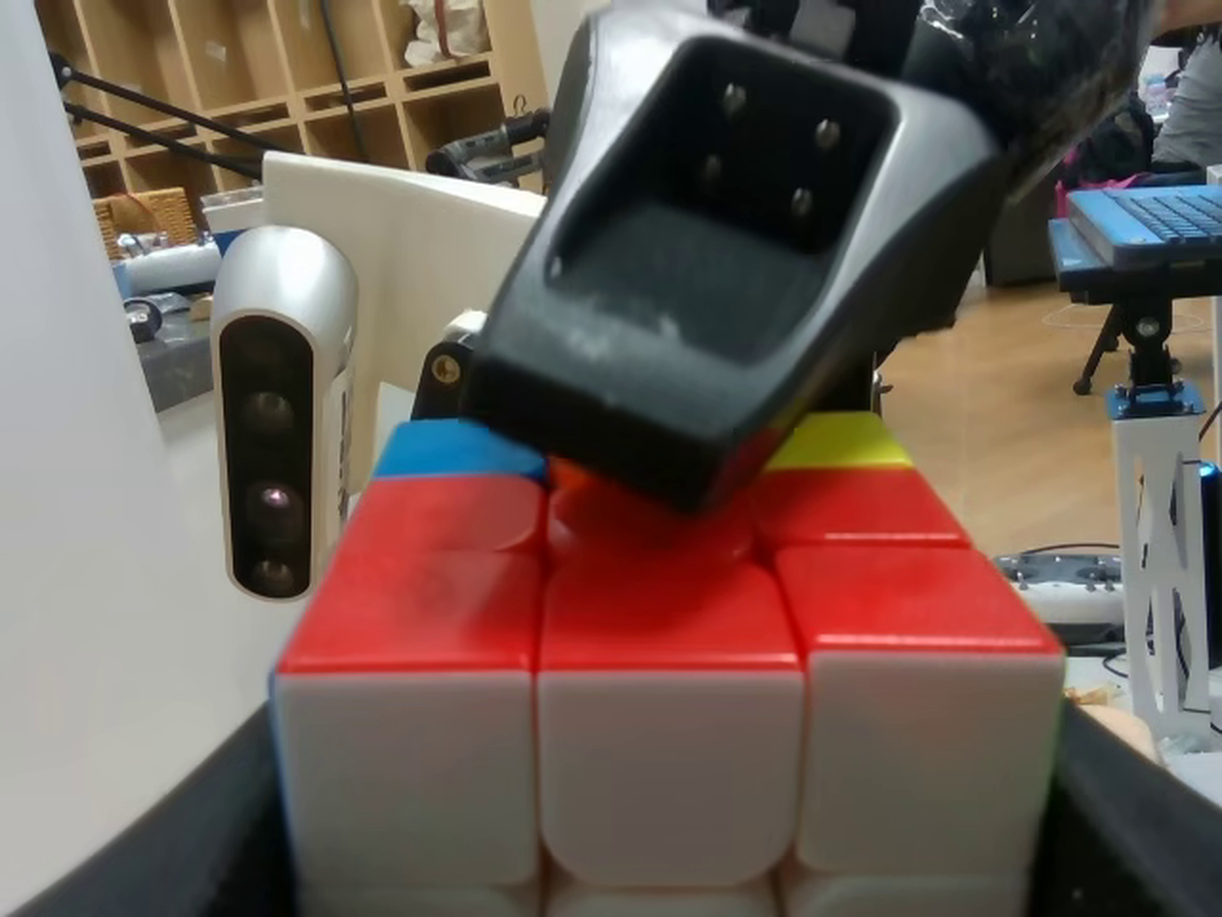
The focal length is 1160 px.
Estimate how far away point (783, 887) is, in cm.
8.7
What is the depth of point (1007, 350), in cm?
432.2
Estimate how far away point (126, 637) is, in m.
0.76
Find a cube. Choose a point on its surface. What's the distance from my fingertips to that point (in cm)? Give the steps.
Where the fingertips would meet: at (652, 731), depth ≈ 12.0 cm
Cube: at (936, 669), depth ≈ 7.8 cm
Ahead = object depth - fingertip depth = 7.8 - 12.0 = -4.2 cm
Right of the fingertips ≈ 1.8 cm
Down from the fingertips ≈ -1.4 cm
Straight-line distance = √(ahead² + right² + down²) = √((-4.2)² + 1.8² + (-1.4)²) = 4.8 cm
